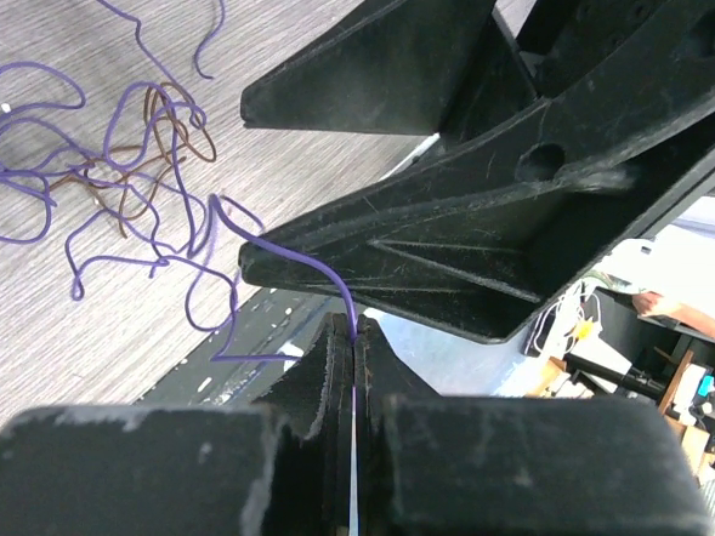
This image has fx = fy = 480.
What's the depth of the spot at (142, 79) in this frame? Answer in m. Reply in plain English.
About 0.274 m.
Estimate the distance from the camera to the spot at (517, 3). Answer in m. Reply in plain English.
About 0.514 m.
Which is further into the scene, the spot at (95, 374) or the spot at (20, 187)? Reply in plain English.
My answer is the spot at (95, 374).
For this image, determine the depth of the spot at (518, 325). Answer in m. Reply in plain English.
Depth: 0.134 m.
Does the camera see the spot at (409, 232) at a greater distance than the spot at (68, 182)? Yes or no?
no
